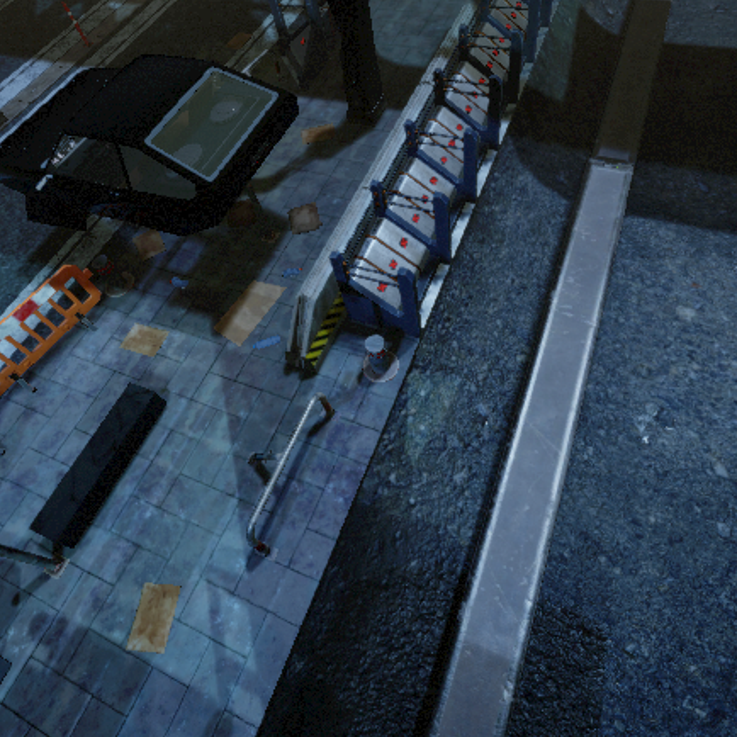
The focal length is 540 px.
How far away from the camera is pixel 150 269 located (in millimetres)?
8151

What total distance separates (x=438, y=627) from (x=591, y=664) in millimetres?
1597

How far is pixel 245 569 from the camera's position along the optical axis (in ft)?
19.5

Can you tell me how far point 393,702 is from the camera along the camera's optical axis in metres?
6.06

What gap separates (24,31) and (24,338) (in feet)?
32.2

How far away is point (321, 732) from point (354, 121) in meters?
8.41

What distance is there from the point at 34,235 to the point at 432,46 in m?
7.94

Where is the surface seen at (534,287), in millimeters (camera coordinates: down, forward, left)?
(-1267, 8144, -2532)

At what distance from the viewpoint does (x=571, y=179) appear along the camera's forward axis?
9.06m

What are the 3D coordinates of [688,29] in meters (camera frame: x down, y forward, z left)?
(-7.23, 10.62, -6.83)

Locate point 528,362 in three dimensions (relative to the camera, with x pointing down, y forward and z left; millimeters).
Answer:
(-125, 7508, -2222)

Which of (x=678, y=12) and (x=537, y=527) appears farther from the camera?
(x=678, y=12)

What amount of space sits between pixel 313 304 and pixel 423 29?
24.2 ft

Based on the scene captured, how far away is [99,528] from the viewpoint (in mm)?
6389

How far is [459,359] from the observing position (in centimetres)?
740

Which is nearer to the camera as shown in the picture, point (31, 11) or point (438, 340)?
point (438, 340)

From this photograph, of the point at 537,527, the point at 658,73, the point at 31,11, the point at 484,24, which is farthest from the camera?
the point at 31,11

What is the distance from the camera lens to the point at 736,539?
6342mm

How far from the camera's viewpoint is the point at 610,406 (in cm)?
724

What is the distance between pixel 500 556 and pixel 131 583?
152 inches

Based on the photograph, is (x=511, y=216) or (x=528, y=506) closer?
(x=528, y=506)

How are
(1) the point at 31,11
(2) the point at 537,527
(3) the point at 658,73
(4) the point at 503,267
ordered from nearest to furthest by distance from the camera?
(2) the point at 537,527, (4) the point at 503,267, (3) the point at 658,73, (1) the point at 31,11

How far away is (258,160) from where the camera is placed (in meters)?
6.53
